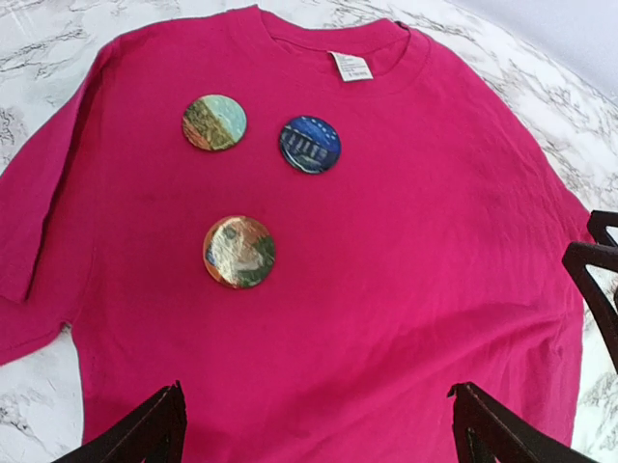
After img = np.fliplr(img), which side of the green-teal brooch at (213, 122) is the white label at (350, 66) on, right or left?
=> Left
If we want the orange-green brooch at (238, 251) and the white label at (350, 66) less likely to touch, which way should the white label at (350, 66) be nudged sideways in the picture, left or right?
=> Right
